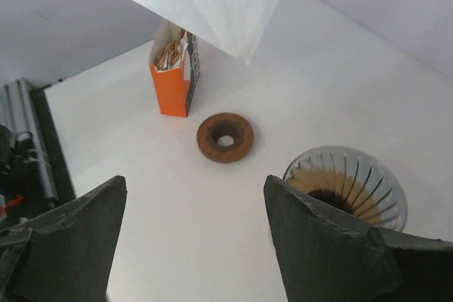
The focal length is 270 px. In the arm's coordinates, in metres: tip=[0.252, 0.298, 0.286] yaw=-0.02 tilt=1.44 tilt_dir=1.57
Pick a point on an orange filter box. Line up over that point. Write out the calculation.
Orange filter box: pixel (175, 63)
Where the gripper would land: (227, 263)
Gap right in the picture ≈ -0.061 m
Gap up in the picture ≈ 0.294 m
Picture right, in the arm's axes = (cos(yaw), sin(yaw)) = (cos(-0.02), sin(-0.02)) = (1.000, -0.020)
Picture up, in the arm's axes = (-sin(yaw), cos(yaw)) = (0.020, 1.000)
Move = gap right × picture right + gap up × picture up = -0.061 × (1.000, -0.020) + 0.294 × (0.020, 1.000) = (-0.055, 0.295) m
Target = tip + move = (0.252, 0.298) + (-0.055, 0.295) = (0.197, 0.593) m
Distance to move = √((-0.055)² + 0.295²) = 0.300 m
Lined up already (within 0.02 m)? 0.300 ≥ 0.02, so no
